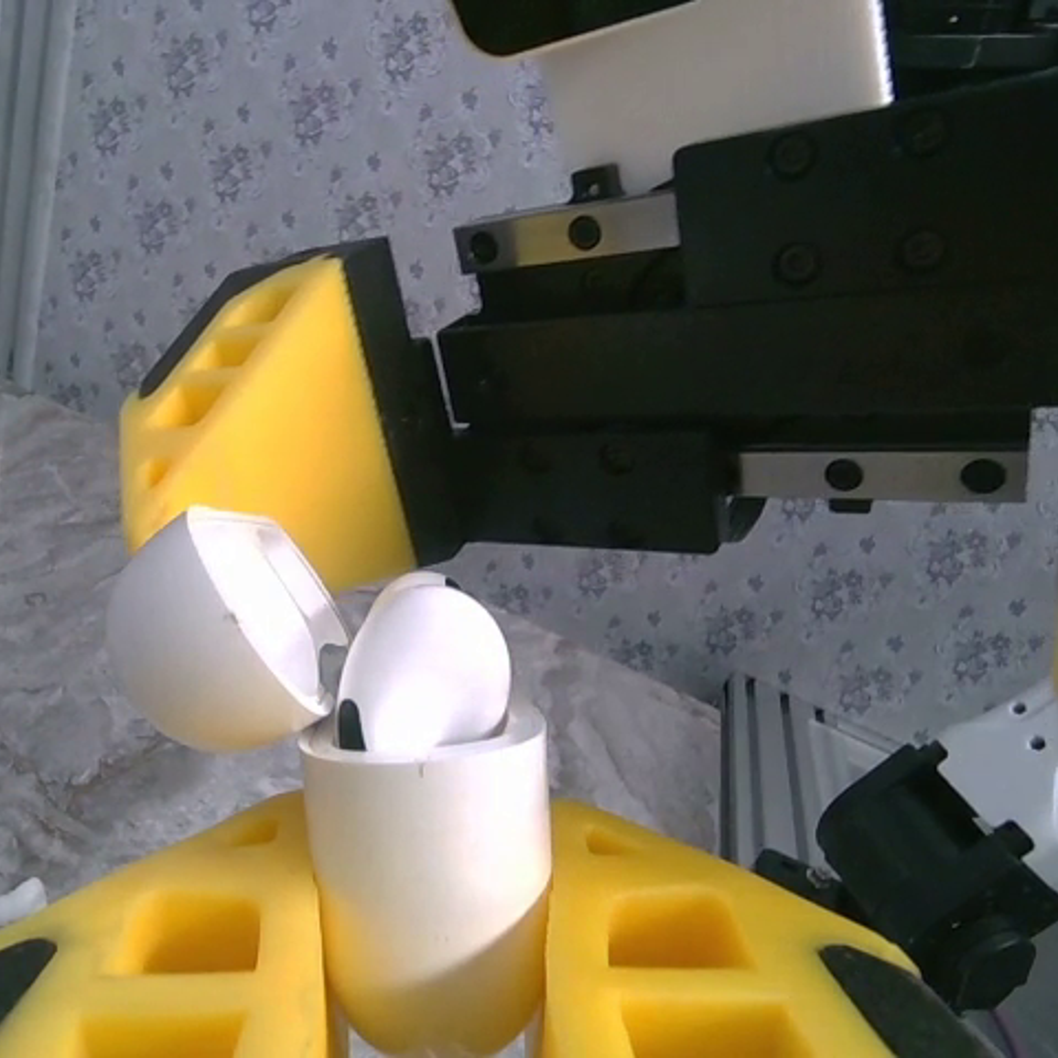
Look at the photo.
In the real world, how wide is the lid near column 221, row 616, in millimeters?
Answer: 22 millimeters
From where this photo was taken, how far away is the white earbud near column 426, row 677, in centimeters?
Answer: 7.3 centimeters
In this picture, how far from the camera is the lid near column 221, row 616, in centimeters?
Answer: 7.9 centimeters
